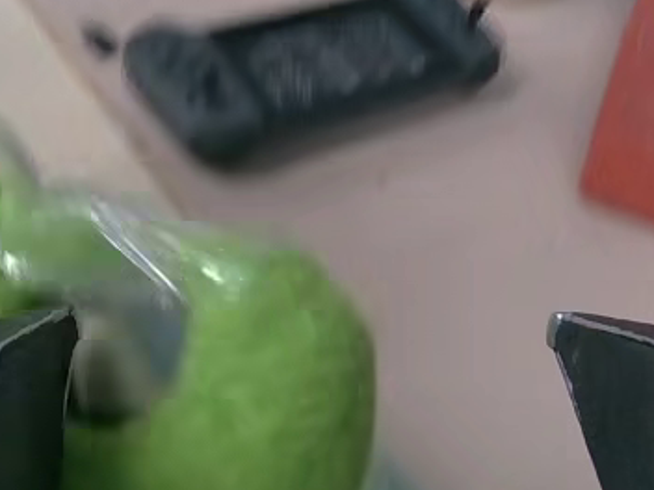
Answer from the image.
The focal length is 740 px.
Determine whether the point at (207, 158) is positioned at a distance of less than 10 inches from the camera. No
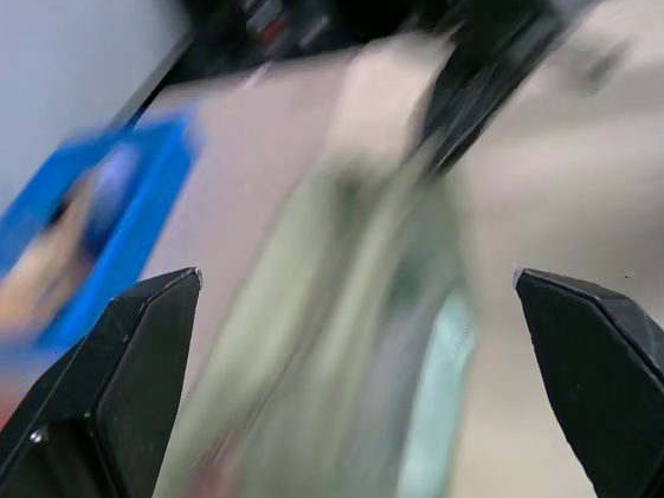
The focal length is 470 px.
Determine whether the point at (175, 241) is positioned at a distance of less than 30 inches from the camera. Yes
